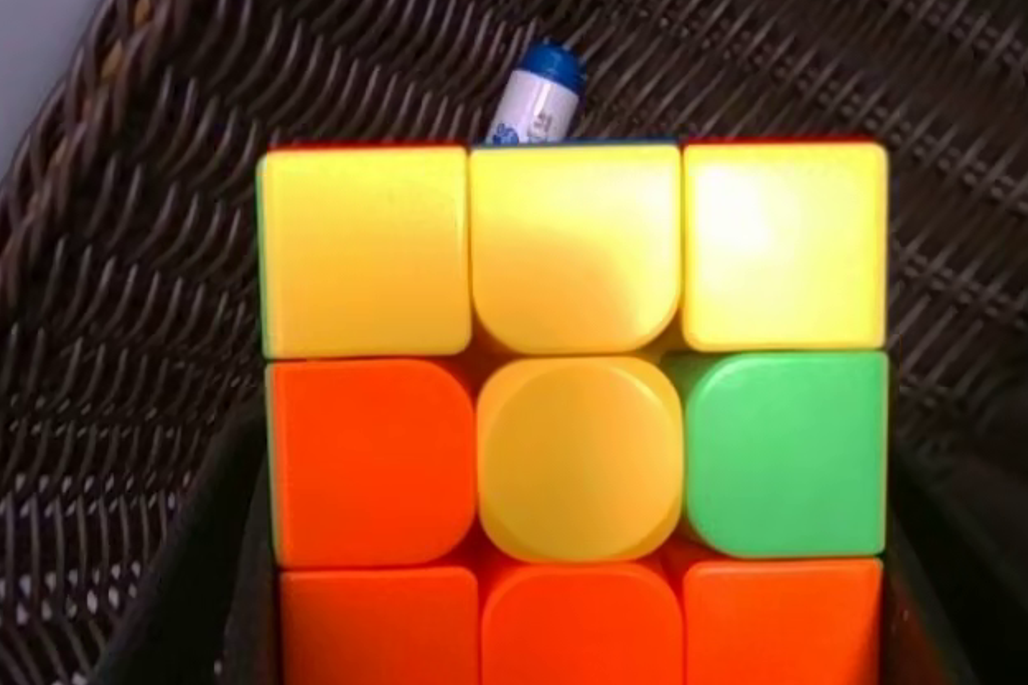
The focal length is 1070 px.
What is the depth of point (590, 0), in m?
0.24
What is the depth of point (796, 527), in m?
0.11
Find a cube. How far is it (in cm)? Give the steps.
Position in the image: (577, 453)
Edge pixels: (475, 460), (684, 460)
Apparent span = 684 - 475 = 209 px
Physical span: about 2.1 cm
Distance = focal length * physical span / apparent span = 1070 * 2.1 / 209 = 10.8 cm
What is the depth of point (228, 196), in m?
0.22
